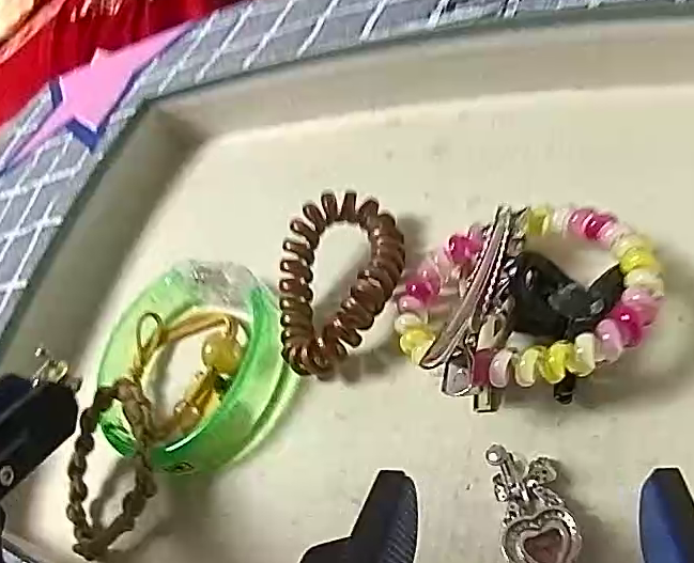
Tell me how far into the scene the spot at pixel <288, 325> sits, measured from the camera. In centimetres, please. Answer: ~20 centimetres
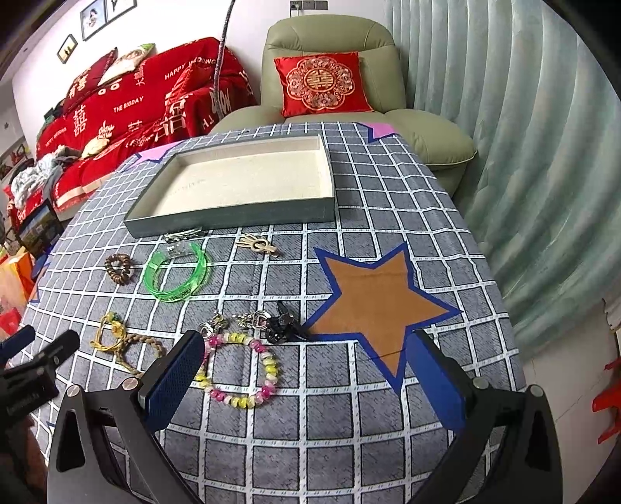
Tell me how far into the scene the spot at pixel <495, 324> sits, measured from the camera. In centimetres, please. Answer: ~18 centimetres
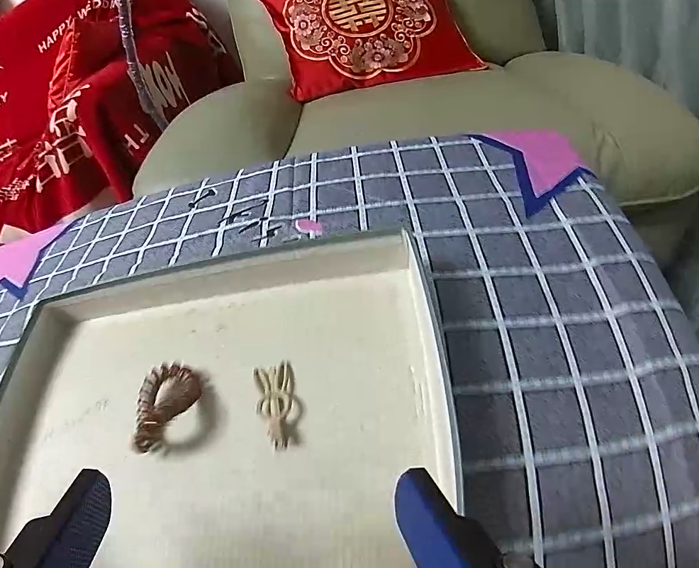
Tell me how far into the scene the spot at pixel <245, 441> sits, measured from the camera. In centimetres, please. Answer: ~22 centimetres
